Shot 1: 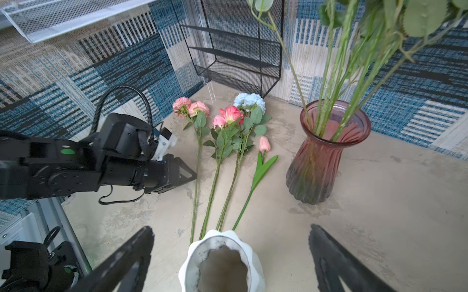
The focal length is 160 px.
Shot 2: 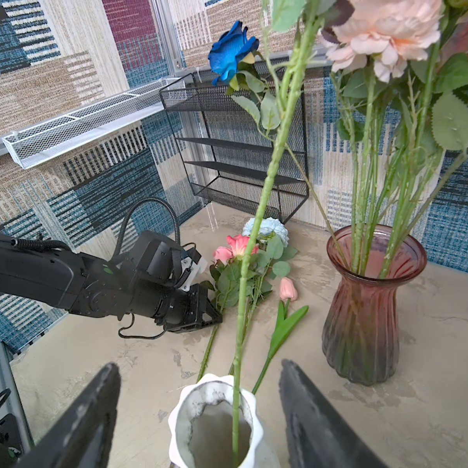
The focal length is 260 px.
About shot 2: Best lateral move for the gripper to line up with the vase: right.
